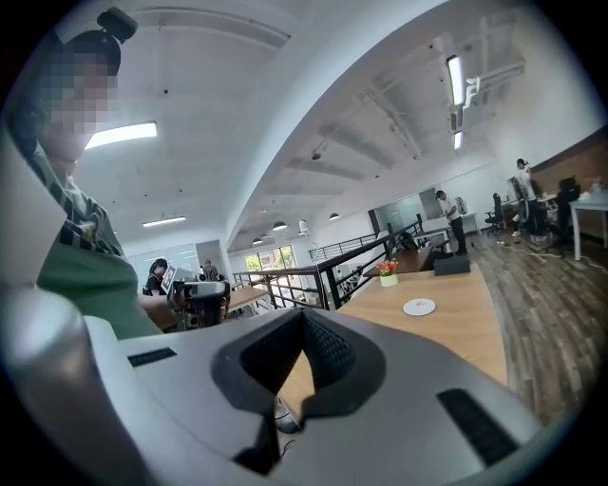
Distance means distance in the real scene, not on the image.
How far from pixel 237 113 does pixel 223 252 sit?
4189 mm

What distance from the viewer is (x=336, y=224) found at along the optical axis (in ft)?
26.722

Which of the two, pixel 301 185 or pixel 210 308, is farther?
pixel 301 185

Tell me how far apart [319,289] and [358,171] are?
5.753 m

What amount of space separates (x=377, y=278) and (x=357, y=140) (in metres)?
3.838

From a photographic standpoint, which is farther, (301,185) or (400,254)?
(301,185)

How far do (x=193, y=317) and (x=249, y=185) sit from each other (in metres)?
2.128

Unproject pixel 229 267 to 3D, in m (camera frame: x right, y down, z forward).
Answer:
(-2.665, 0.994, 4.651)

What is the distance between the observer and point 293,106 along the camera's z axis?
96.4cm

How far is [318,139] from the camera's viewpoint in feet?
9.966

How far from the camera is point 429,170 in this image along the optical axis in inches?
169.59

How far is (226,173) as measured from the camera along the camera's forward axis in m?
3.284

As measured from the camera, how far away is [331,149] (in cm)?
373.6

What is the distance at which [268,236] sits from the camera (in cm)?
790.1

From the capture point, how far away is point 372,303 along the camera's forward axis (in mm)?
750

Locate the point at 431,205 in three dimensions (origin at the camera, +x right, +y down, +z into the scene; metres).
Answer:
(5.962, -1.584, 5.286)

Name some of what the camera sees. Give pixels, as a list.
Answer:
- dark flat case (451, 266)

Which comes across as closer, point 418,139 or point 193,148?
point 193,148
